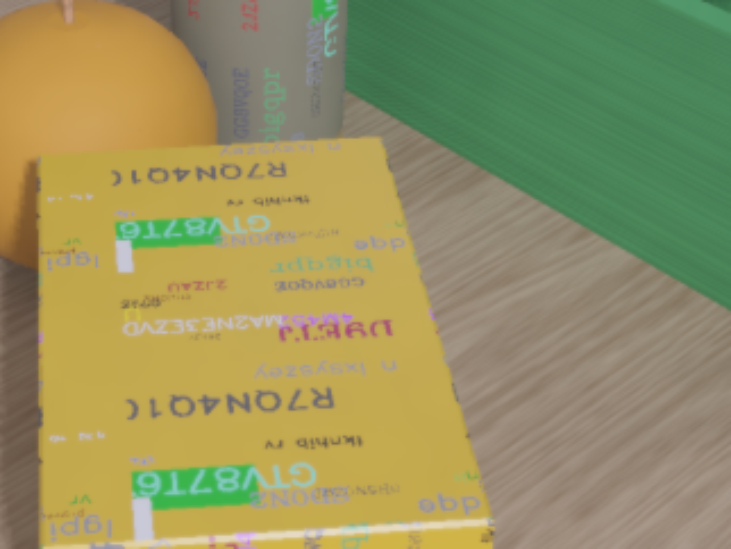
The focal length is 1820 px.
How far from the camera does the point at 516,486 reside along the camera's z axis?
0.423 meters

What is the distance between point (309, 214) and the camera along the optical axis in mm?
395

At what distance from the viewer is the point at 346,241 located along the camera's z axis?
38.7 cm

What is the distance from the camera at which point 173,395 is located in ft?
1.129

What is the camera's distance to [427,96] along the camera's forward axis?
1.758 feet

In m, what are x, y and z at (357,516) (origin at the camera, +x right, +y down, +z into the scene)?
(-0.001, 0.042, 0.320)

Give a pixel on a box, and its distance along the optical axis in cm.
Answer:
(248, 470), 32.8 cm

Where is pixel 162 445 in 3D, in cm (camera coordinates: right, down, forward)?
(-3.7, 3.1, 33.3)

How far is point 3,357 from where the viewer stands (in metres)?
0.453

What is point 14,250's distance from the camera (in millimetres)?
456

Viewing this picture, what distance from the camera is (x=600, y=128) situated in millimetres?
489
